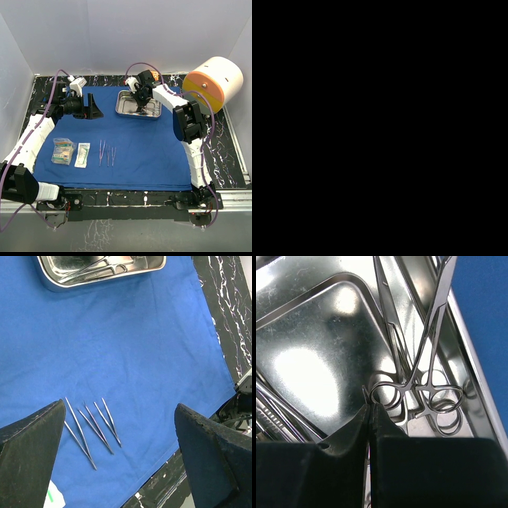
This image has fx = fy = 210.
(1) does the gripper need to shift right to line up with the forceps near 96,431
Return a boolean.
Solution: False
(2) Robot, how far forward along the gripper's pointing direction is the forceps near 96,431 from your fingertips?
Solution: Around 8.2 cm
